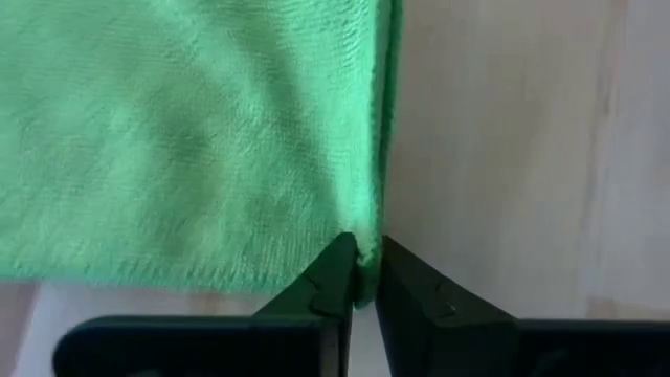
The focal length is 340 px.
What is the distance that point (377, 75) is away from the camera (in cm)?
11.7

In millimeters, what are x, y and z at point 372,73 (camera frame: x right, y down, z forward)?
(12, -41, 116)

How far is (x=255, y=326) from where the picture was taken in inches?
1.38

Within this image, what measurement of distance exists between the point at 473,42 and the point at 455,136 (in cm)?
3.8

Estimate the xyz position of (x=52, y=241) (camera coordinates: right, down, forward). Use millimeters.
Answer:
(-91, 16, 106)

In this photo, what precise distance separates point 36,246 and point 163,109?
2.31 inches

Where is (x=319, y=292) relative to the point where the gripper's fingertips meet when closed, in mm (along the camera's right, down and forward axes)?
(-14, 1, -42)

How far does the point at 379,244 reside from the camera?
0.096 meters

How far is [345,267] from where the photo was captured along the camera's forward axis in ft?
0.261

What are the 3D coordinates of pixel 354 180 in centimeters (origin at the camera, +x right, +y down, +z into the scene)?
(0.5, -0.4, 11.2)

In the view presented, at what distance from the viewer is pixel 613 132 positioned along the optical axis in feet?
0.422

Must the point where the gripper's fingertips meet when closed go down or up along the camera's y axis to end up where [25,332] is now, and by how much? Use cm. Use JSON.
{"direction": "down", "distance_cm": 2.5}

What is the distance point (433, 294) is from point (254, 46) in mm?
98

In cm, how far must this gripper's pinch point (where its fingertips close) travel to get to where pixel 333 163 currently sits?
3.1

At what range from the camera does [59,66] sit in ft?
0.365

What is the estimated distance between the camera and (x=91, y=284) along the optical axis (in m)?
0.108

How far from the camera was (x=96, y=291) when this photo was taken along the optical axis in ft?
0.355

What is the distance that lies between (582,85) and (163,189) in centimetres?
15.7

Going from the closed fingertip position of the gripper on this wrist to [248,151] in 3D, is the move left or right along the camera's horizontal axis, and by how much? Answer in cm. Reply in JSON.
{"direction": "left", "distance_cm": 4.0}

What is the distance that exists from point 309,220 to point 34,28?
11.1 cm

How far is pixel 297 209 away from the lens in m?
0.111

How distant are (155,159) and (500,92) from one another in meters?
0.125
